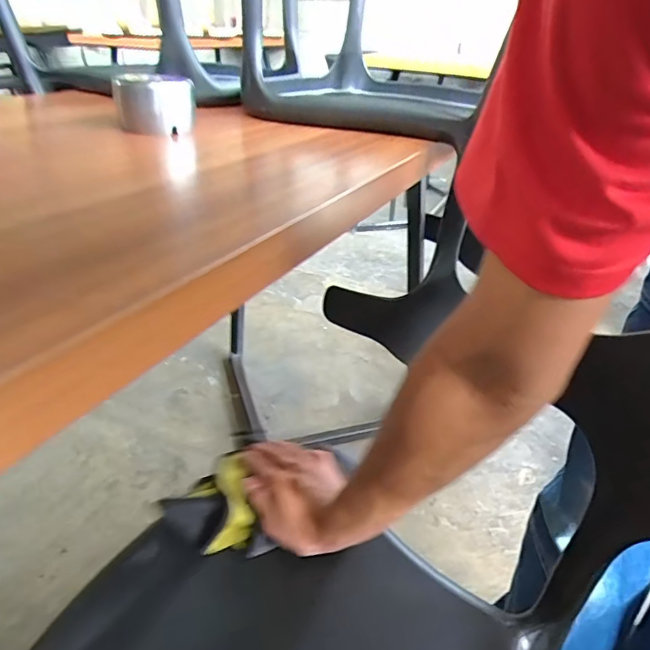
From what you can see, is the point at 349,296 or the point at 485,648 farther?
the point at 349,296

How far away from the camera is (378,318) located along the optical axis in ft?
2.091

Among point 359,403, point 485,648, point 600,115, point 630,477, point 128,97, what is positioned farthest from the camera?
point 359,403

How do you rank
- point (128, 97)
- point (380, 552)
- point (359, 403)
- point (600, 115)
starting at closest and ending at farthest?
point (600, 115) → point (380, 552) → point (128, 97) → point (359, 403)

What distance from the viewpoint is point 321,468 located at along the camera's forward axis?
48.7 centimetres

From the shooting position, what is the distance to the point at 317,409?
125.0 cm

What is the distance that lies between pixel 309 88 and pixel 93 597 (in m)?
0.779

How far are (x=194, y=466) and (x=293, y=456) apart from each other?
61.7 centimetres

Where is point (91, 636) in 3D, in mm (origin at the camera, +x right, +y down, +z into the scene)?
(-182, 243, 369)

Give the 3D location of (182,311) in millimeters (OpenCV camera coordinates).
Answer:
(-69, -6, 229)

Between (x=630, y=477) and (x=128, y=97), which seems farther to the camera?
(x=128, y=97)

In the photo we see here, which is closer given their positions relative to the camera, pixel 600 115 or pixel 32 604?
pixel 600 115

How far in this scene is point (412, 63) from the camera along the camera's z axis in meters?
2.173

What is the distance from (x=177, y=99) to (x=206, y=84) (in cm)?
19.9

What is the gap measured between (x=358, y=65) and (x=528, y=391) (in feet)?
2.483

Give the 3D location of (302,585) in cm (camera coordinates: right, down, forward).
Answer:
(-2.0, 23.3, 42.3)

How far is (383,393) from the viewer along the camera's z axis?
134.2cm

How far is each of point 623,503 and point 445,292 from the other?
0.334 metres

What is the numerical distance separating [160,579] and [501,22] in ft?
8.528

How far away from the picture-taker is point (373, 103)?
857mm

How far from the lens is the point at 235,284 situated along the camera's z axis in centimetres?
26.1

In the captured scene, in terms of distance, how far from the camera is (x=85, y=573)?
86.1cm

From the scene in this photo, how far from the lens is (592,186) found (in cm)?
17.1
